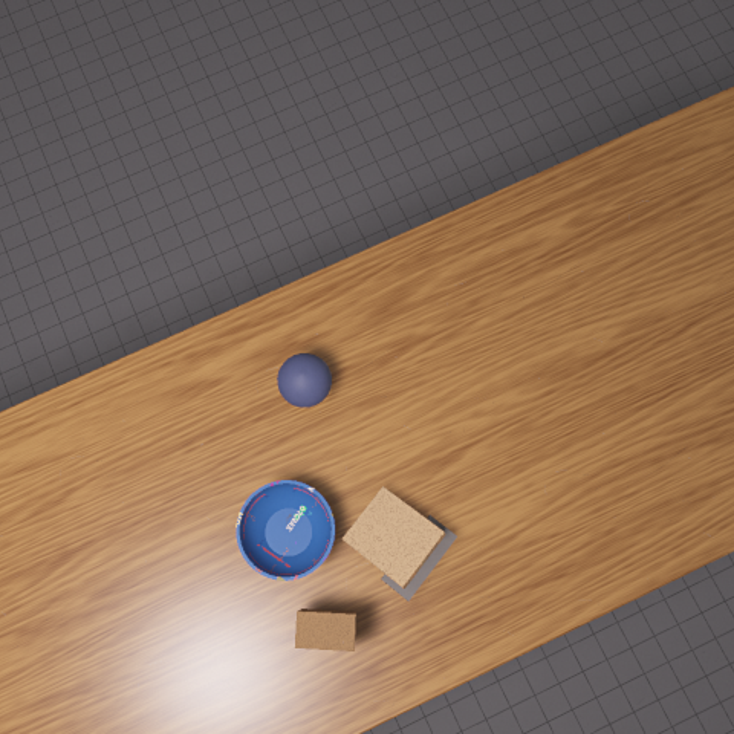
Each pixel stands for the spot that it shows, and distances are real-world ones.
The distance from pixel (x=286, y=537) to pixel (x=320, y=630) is 13.9 cm.
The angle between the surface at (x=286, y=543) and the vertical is 90 deg.
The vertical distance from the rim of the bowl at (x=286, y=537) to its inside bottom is 4.7 cm.
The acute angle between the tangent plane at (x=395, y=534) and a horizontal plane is 15 deg.
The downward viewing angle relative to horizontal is 76 deg.
